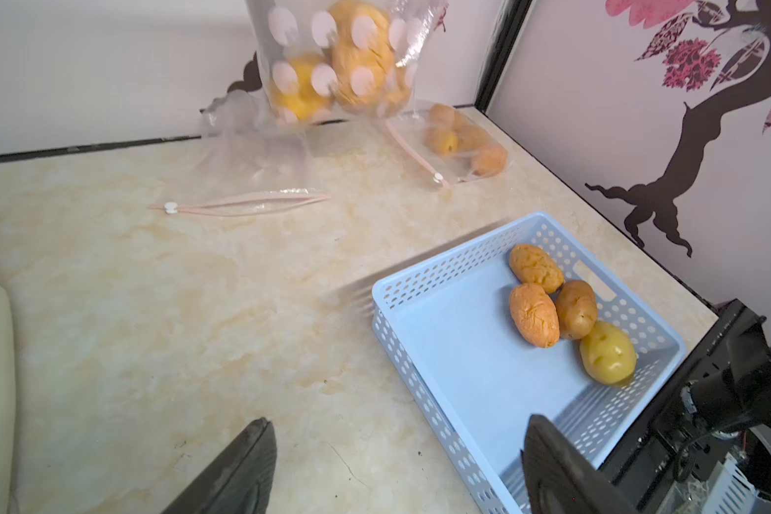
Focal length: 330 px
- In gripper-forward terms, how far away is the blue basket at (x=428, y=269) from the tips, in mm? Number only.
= 308
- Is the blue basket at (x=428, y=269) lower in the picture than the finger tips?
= No
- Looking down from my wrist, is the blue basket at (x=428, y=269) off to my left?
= No
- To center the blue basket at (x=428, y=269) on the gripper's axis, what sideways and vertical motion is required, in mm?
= right by 45 and down by 124
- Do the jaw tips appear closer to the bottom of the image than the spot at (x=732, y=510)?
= No
